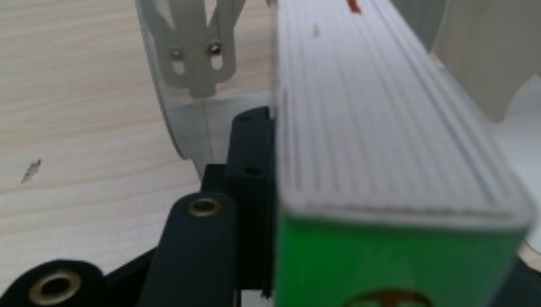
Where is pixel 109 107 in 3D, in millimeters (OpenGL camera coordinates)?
(-100, 29, -257)

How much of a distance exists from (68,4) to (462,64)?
0.29m

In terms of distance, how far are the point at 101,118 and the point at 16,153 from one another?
4.9 cm

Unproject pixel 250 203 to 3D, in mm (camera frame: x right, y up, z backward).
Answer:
(-4, -10, -84)

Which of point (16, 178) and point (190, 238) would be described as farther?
point (16, 178)

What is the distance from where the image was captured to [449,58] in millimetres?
251

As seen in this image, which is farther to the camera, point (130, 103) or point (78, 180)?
point (130, 103)

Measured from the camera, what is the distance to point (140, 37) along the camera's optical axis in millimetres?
299

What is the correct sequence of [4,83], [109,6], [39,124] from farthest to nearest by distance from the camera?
[109,6] → [4,83] → [39,124]

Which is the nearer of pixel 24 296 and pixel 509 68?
pixel 24 296

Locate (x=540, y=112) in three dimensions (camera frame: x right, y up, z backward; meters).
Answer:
(0.167, 0.025, -0.259)

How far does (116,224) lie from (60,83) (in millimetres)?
118

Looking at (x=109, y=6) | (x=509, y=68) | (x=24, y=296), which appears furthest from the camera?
(x=109, y=6)

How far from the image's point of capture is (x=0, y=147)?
0.776ft

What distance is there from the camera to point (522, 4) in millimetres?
190

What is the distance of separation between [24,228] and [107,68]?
0.12 m

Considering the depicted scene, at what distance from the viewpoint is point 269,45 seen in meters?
0.29

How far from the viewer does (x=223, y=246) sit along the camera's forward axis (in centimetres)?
6.7

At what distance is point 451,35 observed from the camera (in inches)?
9.59

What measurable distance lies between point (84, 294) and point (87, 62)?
254 millimetres

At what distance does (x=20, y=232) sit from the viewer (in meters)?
0.20

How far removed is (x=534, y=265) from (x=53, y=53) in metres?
0.31

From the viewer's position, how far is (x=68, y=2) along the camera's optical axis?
32.4cm
